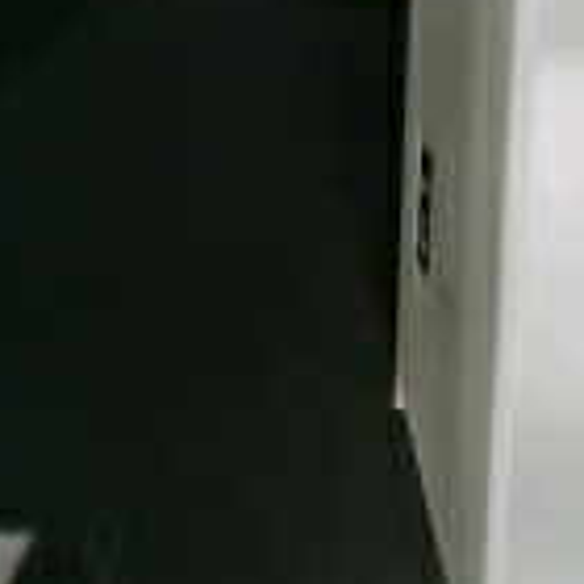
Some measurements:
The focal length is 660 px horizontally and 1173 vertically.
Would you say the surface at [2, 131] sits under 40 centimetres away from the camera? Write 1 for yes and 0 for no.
1
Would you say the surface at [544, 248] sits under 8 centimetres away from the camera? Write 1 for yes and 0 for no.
0
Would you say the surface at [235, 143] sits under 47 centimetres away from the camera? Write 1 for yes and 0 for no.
1
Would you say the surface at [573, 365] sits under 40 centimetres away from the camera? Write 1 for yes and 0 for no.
1
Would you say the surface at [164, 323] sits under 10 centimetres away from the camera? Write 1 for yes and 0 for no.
0
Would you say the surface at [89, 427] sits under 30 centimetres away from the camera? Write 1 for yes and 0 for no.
1
